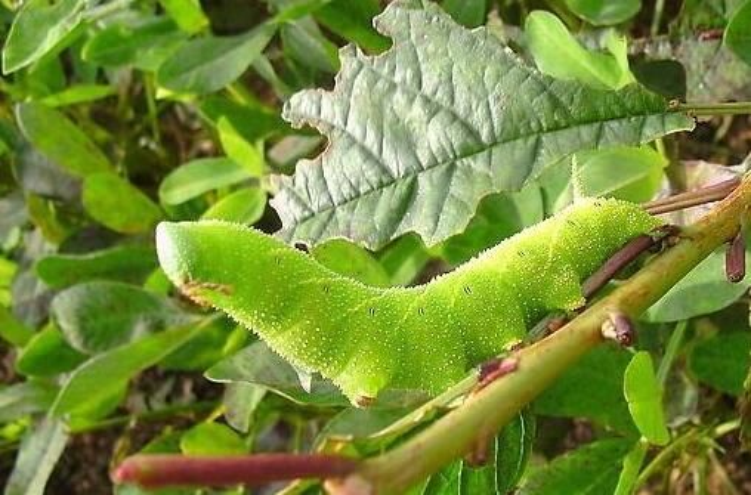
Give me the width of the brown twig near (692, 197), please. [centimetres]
0.2 centimetres
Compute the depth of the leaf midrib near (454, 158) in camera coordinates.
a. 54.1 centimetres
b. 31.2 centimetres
b. 31.2 centimetres
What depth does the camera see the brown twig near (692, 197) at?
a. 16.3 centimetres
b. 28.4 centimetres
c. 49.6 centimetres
b. 28.4 centimetres
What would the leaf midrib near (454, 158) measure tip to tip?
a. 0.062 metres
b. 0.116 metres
a. 0.062 metres
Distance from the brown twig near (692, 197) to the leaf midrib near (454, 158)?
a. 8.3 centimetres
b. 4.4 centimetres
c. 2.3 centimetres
b. 4.4 centimetres
